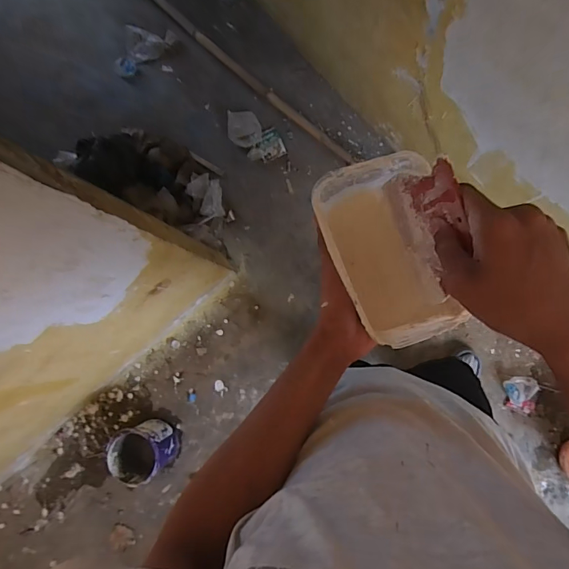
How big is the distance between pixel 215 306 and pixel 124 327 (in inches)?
14.86

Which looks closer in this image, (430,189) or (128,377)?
(430,189)

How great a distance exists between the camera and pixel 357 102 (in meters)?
1.39

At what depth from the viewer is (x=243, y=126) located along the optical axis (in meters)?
1.50

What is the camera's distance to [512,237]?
0.892ft

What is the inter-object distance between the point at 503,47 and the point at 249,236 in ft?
3.10

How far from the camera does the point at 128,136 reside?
4.751 feet

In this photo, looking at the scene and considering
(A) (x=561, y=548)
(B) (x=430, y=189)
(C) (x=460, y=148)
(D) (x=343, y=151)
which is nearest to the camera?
(A) (x=561, y=548)

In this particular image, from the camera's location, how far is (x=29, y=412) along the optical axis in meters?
1.13

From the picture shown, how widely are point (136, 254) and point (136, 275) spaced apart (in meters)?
0.09

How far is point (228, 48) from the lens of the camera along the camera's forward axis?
1529 millimetres

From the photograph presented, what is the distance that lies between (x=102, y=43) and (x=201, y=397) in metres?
1.44

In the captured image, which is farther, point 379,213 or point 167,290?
point 167,290

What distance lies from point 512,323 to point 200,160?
4.495 feet

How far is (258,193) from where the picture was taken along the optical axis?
149.1cm

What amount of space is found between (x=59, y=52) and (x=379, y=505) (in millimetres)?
1967

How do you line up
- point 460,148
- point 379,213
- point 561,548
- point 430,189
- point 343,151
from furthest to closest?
1. point 343,151
2. point 460,148
3. point 379,213
4. point 430,189
5. point 561,548

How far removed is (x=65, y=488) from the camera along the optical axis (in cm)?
141.9

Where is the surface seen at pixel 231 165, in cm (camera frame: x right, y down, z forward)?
(-19.7, -44.1, 150.9)

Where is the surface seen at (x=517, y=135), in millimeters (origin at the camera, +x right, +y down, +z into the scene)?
(499, -319, 868)

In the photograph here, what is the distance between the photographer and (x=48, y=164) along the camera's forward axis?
633mm

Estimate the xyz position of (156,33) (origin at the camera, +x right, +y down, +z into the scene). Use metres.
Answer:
(-0.490, -0.958, 1.550)
